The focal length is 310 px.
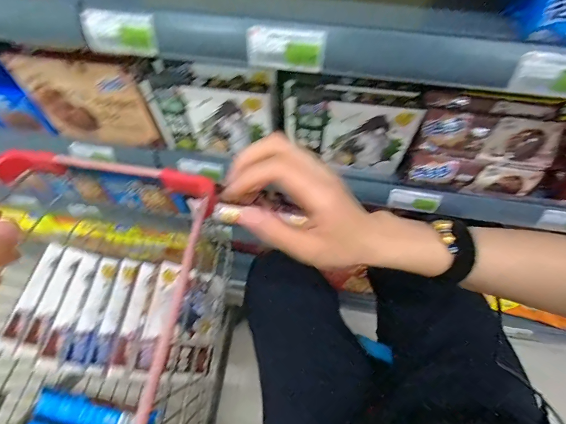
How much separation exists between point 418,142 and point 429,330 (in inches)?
12.88

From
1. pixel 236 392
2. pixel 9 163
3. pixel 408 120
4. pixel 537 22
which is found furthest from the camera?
pixel 236 392

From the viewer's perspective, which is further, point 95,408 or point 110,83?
point 95,408

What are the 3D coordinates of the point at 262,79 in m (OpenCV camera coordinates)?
(-0.031, -0.199, 0.470)

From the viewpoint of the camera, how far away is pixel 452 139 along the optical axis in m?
0.463

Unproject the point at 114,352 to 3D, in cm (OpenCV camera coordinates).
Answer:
(-26.8, 22.4, 49.8)

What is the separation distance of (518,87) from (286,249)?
0.308 m

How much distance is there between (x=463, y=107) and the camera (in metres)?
0.463

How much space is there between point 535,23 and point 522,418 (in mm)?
501

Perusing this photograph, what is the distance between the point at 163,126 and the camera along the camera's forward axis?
0.510 metres

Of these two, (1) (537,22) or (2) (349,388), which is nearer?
(1) (537,22)

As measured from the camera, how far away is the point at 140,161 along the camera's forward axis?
0.569 m

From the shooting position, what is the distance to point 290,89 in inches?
17.91

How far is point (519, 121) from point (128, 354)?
2.245 feet

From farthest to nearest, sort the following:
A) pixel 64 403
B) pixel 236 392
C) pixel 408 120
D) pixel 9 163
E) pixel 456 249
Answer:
1. pixel 236 392
2. pixel 64 403
3. pixel 9 163
4. pixel 408 120
5. pixel 456 249

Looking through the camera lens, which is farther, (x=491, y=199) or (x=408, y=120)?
(x=491, y=199)

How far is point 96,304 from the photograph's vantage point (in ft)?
1.748

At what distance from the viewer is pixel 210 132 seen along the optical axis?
0.504 m

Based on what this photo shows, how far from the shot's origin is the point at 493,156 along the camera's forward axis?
0.465 m

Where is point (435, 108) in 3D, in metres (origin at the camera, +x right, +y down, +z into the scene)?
(0.228, -0.154, 0.467)

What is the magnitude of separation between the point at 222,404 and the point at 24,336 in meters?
0.536

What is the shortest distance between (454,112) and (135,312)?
59.3cm

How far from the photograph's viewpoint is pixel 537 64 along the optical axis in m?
0.318
